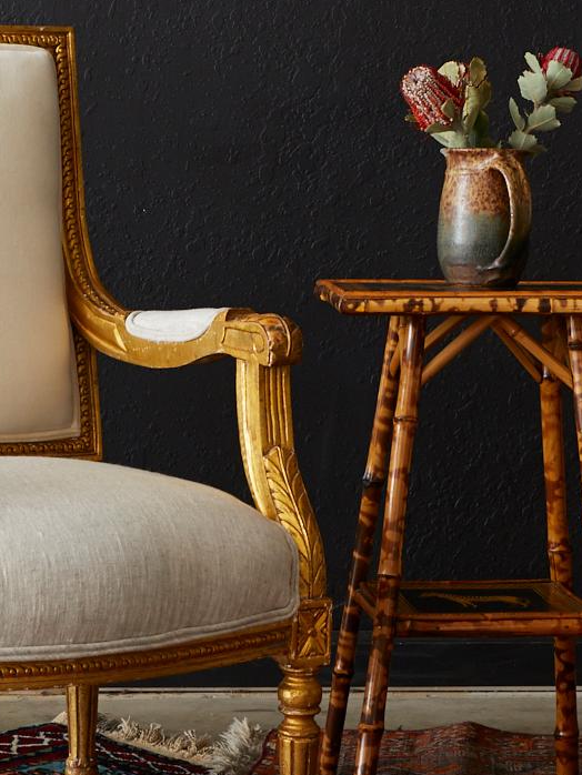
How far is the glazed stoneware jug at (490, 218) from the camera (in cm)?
252.5
